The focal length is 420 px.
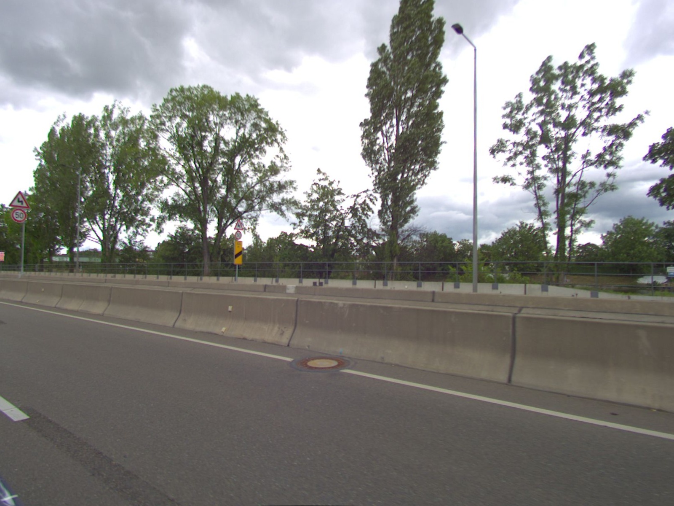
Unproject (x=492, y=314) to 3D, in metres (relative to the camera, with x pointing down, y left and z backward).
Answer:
(0.74, -1.92, -5.37)

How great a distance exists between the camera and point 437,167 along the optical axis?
27082mm

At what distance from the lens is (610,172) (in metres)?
23.2

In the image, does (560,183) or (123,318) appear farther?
(560,183)

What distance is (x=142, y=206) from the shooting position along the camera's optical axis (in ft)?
160

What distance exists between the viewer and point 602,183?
23.3 metres

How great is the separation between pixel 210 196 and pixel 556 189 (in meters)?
25.8

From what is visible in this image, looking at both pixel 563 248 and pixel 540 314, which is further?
pixel 563 248

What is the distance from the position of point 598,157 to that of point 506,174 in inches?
216

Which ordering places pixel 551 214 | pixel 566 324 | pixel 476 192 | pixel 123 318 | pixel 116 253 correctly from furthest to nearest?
pixel 116 253, pixel 551 214, pixel 476 192, pixel 123 318, pixel 566 324

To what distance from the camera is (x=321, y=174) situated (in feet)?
107

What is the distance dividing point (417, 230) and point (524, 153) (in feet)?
25.5

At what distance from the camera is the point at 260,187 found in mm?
32996

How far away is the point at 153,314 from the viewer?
9.84m

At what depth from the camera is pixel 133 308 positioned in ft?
34.4

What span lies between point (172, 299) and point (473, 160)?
14.7 m

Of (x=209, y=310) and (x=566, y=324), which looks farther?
(x=209, y=310)

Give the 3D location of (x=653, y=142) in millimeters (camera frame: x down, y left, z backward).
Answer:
(-5110, -14962, -20998)

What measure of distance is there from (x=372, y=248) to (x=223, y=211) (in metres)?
13.7

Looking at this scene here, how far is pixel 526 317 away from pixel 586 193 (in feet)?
69.8

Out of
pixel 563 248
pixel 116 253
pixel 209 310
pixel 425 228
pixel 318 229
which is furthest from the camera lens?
pixel 116 253

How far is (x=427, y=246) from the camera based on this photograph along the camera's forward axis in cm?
2741

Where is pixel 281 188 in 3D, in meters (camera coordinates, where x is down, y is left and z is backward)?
(-5.31, 4.72, -35.15)
